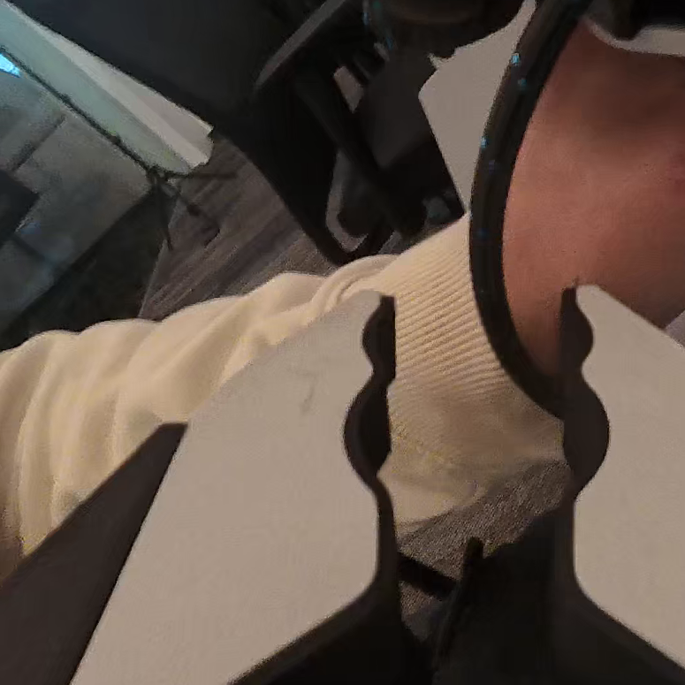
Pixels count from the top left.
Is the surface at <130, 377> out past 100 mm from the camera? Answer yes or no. yes
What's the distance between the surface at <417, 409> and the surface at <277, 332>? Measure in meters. 0.075
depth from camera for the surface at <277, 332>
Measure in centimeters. 26.5
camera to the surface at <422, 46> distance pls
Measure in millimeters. 144
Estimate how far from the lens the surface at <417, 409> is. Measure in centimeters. 20.8
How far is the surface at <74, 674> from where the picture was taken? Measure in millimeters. 69
